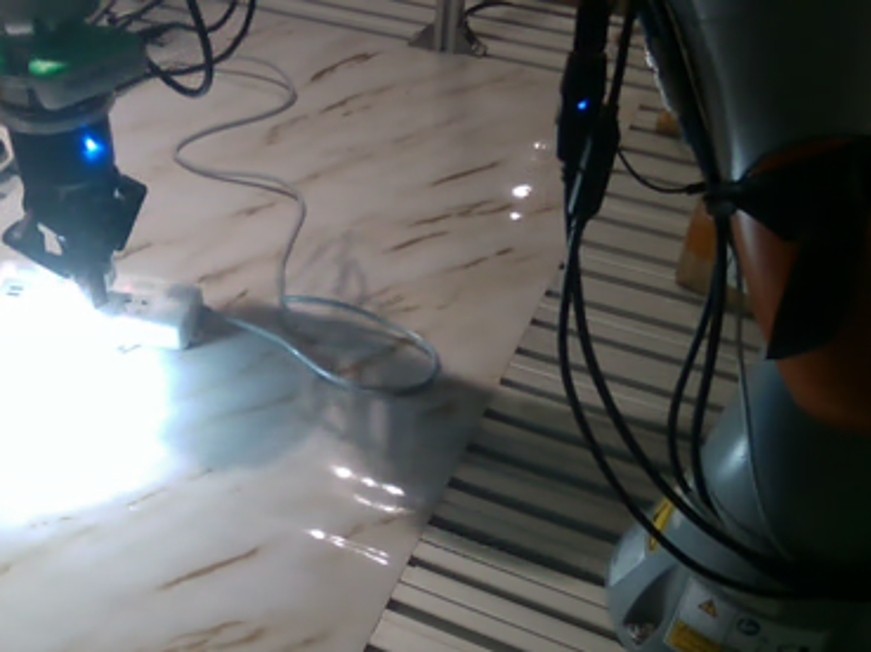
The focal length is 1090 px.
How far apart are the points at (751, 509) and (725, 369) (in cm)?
9.9
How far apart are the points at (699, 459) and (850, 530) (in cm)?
9.7
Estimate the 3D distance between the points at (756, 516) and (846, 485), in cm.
5.3
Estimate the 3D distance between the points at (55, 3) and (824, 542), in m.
0.59
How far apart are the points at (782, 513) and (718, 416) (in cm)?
7.5
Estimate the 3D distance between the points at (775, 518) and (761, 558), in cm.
2.9
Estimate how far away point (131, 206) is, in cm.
88.5
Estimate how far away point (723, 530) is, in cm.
68.6
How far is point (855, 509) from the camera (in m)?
0.65
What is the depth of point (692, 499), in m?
0.71
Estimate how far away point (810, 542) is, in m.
0.66
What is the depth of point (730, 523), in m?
0.68
